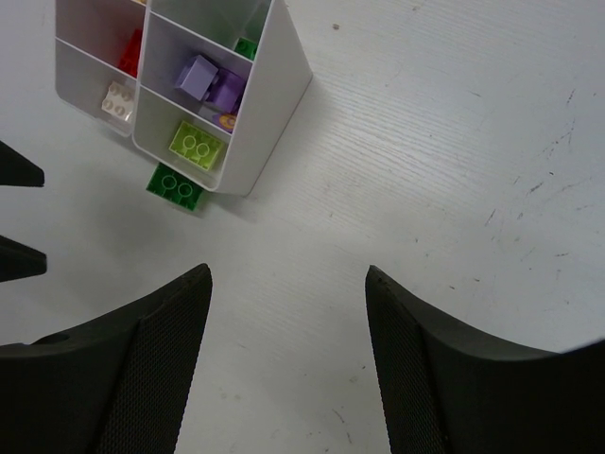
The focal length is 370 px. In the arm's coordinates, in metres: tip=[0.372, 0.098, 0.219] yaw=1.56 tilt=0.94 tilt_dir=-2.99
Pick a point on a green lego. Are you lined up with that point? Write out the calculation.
Green lego: at (247, 47)
Where the gripper would land if it went straight down: (344, 258)
Error right in the image ≈ -0.092 m
Error up in the image ≈ 0.202 m
Image right, in the arm's axes = (cos(yaw), sin(yaw)) = (cos(1.56), sin(1.56)) = (0.011, 1.000)
Image up, in the arm's axes = (-sin(yaw), cos(yaw)) = (-1.000, 0.011)
Move = error right * image right + error up * image up = -0.092 * (0.011, 1.000) + 0.202 * (-1.000, 0.011) = (-0.203, -0.090) m
New position = tip + move = (0.372, 0.098) + (-0.203, -0.090) = (0.169, 0.008) m
Distance to move = sqrt((-0.203)^2 + (-0.090)^2) = 0.222 m
Lined up (within 0.02 m)? 0.222 >= 0.02, so no
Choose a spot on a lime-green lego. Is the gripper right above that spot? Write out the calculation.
Lime-green lego: at (194, 144)
Where the gripper would land if it went straight down: (344, 258)
Error right in the image ≈ -0.142 m
Error up in the image ≈ 0.107 m
Image right, in the arm's axes = (cos(yaw), sin(yaw)) = (cos(1.56), sin(1.56)) = (0.011, 1.000)
Image up, in the arm's axes = (-sin(yaw), cos(yaw)) = (-1.000, 0.011)
Move = error right * image right + error up * image up = -0.142 * (0.011, 1.000) + 0.107 * (-1.000, 0.011) = (-0.109, -0.141) m
New position = tip + move = (0.372, 0.098) + (-0.109, -0.141) = (0.263, -0.043) m
Distance to move = sqrt((-0.109)^2 + (-0.141)^2) = 0.178 m
Lined up (within 0.02 m)? 0.178 >= 0.02, so no
